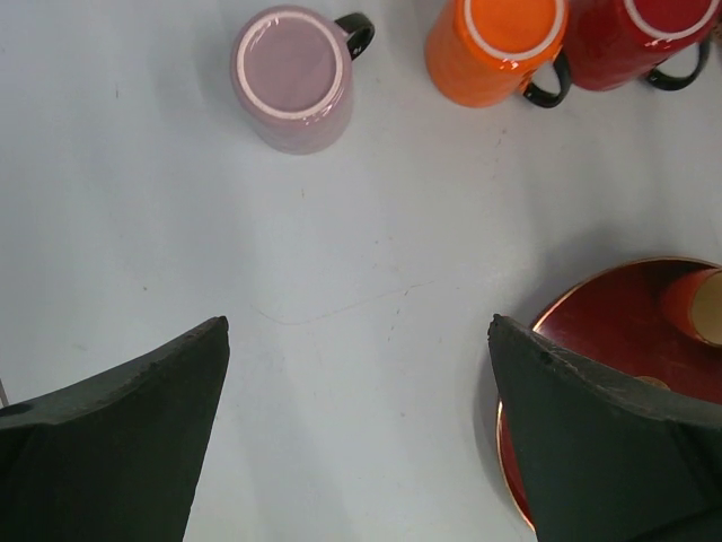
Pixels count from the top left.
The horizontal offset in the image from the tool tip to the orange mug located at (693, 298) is 11 inches to the right.
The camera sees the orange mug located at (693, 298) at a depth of 14 inches.
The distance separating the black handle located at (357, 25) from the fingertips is 11 inches.
